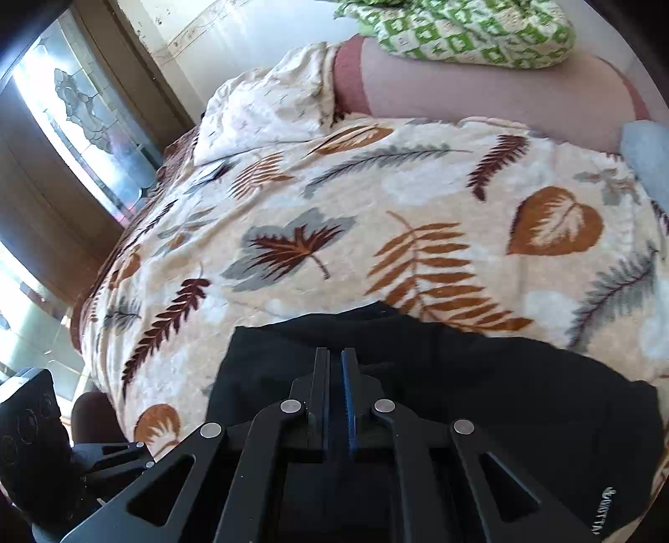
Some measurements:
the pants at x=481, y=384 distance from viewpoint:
0.12 meters.
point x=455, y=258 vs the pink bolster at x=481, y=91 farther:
The pink bolster at x=481, y=91.
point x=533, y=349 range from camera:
0.12 meters.
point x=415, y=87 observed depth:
0.37 meters.
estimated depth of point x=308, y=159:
0.40 meters.
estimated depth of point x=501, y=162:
0.27 meters.
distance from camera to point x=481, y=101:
0.32 meters.
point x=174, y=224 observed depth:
0.44 meters.
